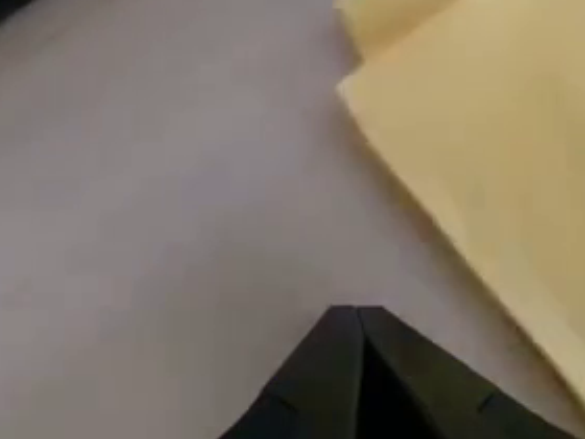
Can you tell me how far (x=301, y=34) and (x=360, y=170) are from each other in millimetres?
28

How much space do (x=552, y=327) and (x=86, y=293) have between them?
0.082 meters

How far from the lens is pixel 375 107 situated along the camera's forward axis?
12.4 centimetres

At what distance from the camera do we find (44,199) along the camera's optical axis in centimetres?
11.9

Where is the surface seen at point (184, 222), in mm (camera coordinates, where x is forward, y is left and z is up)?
(120, 19, -1)

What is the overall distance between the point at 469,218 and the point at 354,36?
4.0cm

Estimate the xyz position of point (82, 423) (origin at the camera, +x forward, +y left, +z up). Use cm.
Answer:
(11.3, 3.5, -3.4)

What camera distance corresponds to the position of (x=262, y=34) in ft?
0.414

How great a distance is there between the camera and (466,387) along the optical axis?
7.6cm

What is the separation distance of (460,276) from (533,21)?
5.1cm

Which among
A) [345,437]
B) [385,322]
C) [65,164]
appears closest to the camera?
[345,437]

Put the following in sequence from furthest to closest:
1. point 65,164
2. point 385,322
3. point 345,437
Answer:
point 65,164 > point 385,322 > point 345,437

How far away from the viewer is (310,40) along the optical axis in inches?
4.98

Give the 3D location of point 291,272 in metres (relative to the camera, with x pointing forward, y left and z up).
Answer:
(0.119, 0.000, -0.009)

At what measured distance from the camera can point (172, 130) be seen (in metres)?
0.122

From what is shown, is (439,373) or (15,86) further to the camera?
(15,86)

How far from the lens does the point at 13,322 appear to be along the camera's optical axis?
11.5 centimetres

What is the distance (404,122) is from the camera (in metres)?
0.124

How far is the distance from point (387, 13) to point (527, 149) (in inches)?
1.43

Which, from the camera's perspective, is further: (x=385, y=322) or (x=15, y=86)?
(x=15, y=86)

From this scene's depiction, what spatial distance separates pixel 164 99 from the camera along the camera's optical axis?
0.404ft

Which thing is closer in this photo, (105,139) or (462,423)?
(462,423)

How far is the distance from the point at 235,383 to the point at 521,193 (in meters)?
0.062
